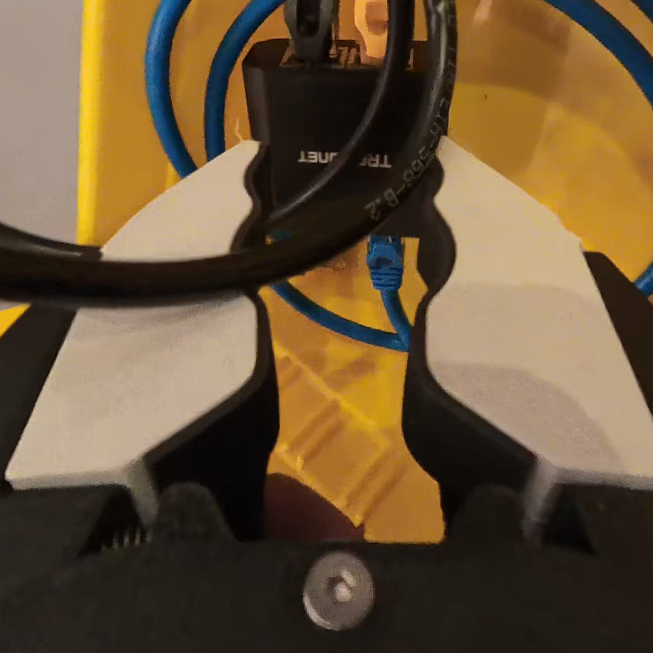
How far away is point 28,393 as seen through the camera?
0.246 feet

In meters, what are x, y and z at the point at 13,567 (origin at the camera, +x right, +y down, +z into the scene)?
(-0.029, 0.021, 0.062)

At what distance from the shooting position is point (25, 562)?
0.062 m

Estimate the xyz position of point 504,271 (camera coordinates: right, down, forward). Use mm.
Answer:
(27, -9, 88)

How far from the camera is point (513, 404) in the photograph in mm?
72

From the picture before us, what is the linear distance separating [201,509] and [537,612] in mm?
32

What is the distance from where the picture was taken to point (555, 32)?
0.489 feet

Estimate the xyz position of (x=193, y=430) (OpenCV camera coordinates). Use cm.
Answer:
(-1.5, 1.1, 7.1)

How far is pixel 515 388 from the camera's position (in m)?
0.073

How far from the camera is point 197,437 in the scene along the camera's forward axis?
0.071 metres

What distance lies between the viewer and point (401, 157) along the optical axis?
0.336ft

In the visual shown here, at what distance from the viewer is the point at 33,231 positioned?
453mm

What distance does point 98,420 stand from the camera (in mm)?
72
